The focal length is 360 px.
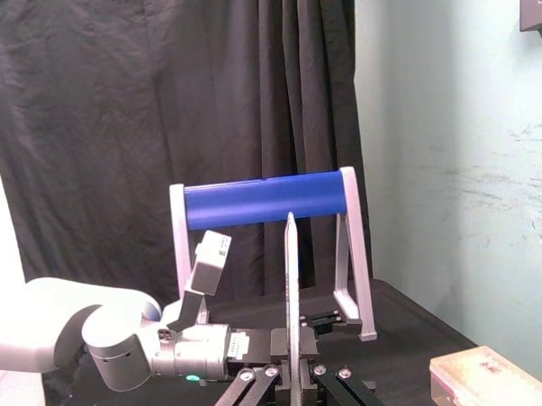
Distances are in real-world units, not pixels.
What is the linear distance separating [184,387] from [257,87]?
2.915ft

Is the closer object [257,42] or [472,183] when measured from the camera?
[472,183]

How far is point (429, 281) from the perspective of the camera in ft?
3.529

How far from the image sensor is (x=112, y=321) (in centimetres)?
36.4

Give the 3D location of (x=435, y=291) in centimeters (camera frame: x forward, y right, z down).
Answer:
(105.7, 49.4, 26.6)

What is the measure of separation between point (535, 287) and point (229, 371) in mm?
689

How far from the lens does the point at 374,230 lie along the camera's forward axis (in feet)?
4.512

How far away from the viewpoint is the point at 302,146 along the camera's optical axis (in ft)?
3.314

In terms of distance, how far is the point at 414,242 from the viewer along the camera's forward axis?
3.701 feet

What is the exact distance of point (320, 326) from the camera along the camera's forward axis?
15.81 inches

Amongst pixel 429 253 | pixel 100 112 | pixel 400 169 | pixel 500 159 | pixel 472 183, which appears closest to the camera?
pixel 500 159

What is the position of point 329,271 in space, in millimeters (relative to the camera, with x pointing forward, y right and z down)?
(945, 155, 183)

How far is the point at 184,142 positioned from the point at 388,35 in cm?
74.9

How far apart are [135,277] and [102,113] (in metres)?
0.611

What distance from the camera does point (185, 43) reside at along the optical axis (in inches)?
46.50

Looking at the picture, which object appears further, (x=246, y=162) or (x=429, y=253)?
(x=246, y=162)

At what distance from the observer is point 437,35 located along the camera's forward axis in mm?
905

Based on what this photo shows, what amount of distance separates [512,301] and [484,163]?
12.47 inches

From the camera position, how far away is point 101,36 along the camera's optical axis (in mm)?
1208

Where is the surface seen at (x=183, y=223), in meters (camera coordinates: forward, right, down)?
(0.543, -0.135, 0.032)

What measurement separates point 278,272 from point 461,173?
58.9cm

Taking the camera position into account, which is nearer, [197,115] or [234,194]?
[234,194]

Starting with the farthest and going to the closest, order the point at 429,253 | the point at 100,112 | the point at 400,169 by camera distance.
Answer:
the point at 100,112 → the point at 400,169 → the point at 429,253
